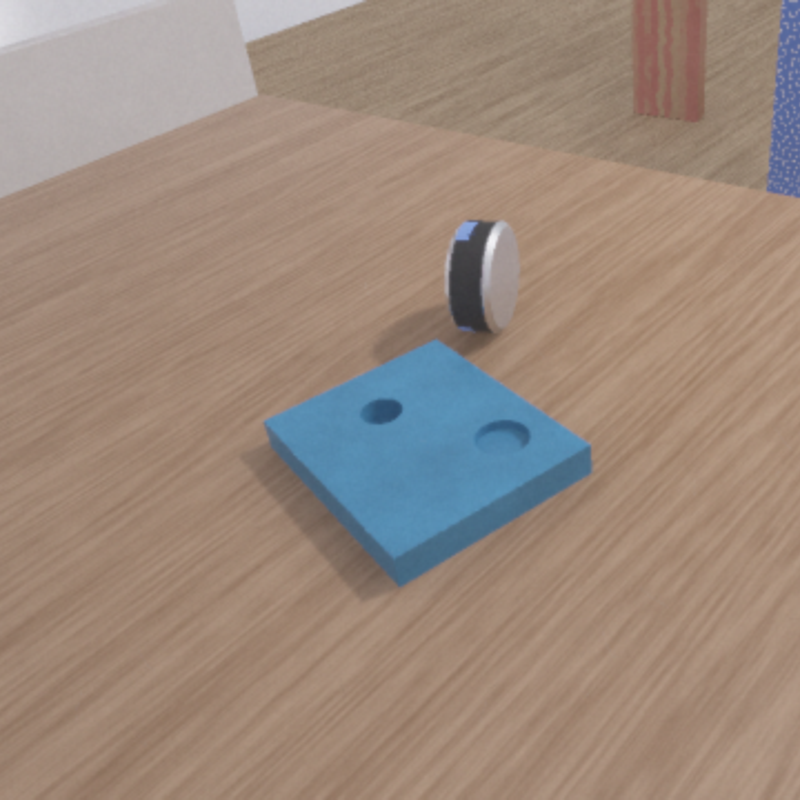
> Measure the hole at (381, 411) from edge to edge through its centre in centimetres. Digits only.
3
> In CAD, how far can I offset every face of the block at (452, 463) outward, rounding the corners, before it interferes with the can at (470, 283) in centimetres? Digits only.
2
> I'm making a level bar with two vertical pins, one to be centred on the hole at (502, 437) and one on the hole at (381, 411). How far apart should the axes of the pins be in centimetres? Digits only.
9
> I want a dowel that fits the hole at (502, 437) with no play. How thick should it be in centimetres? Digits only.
4
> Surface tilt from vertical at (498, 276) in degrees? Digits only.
1
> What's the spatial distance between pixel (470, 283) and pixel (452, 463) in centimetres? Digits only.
16
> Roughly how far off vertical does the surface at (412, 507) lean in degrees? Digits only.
90
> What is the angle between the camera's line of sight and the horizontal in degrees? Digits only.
35
